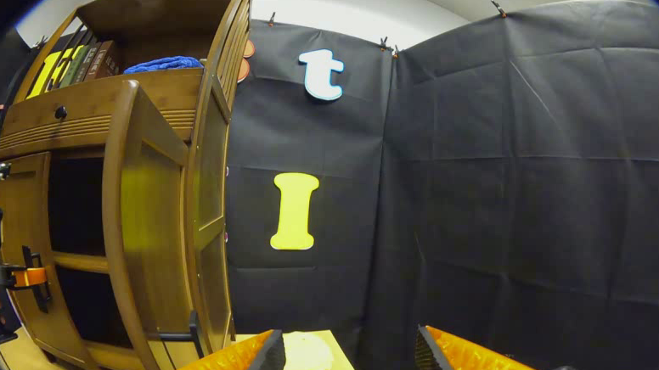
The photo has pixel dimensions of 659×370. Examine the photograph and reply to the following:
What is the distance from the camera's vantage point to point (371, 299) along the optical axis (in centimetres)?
109.6

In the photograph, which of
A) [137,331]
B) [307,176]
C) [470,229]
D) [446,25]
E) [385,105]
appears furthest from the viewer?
[446,25]

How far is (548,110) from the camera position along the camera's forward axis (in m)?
0.53

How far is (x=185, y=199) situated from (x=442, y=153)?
2.622 ft

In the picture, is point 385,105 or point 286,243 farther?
point 385,105

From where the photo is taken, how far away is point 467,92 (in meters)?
0.80

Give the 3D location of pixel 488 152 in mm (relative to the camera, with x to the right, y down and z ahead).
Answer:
(466, -121, 705)

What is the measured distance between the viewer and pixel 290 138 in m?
1.02

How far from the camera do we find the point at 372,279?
3.657ft

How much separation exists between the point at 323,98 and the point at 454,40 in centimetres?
60.9

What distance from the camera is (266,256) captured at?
3.206 feet

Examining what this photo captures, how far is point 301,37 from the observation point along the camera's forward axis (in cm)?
105.9

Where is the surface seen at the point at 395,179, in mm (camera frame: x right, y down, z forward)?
(264, -28, 1075)

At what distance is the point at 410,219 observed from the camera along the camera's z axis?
972 millimetres

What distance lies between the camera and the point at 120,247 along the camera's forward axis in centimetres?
12.0

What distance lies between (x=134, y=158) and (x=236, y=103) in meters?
0.88

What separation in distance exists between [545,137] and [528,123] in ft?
0.24

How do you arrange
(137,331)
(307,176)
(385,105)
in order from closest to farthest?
(137,331) → (307,176) → (385,105)

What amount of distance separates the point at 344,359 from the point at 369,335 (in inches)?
20.55

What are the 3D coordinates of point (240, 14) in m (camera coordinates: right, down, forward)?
(-0.230, -0.493, 0.538)

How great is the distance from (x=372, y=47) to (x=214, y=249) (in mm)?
1237

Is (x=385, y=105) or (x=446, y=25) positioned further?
(x=446, y=25)

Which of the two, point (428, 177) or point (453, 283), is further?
point (428, 177)
